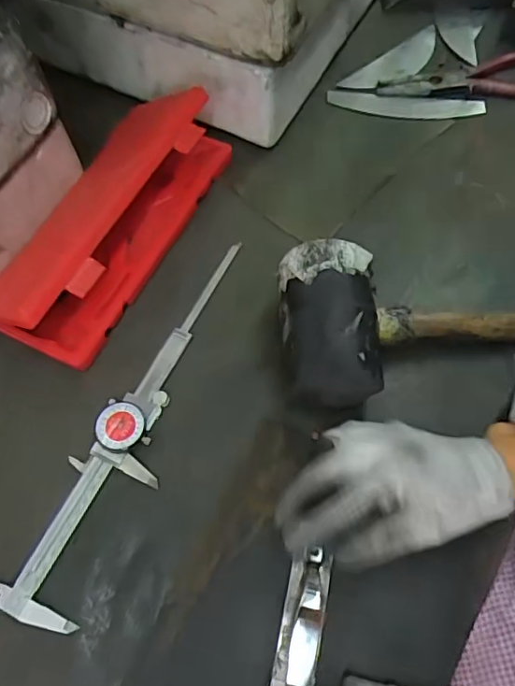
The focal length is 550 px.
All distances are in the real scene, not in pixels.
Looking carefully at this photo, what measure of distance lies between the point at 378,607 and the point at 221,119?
43.7 centimetres

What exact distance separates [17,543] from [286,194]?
0.363m

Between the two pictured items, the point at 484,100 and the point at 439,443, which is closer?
the point at 439,443

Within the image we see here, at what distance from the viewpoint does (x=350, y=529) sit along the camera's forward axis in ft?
1.096

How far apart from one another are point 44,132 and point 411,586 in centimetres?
42.8

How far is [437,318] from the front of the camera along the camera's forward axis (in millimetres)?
420

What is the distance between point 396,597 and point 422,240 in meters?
0.293

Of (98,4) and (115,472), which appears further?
(98,4)

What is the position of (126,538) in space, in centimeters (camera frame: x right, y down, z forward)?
(-9.2, 13.8, 38.5)

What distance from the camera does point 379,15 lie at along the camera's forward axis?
60.1 centimetres

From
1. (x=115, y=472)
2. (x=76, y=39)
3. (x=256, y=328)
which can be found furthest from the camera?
(x=76, y=39)

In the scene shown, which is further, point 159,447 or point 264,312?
point 264,312

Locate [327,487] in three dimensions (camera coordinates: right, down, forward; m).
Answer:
(0.045, 0.093, 0.349)

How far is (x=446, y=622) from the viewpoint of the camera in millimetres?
361

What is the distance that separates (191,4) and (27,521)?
1.345 feet

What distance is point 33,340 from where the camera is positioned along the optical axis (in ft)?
1.446

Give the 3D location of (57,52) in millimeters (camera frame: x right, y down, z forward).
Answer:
(-201, -292, 556)

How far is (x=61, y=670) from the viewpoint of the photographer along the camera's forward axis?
35.1 cm

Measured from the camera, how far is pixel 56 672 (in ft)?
1.152

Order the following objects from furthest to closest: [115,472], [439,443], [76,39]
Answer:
[76,39], [115,472], [439,443]

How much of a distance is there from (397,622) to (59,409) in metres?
0.290

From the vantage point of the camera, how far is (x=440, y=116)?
0.554 meters

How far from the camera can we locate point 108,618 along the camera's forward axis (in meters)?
0.364
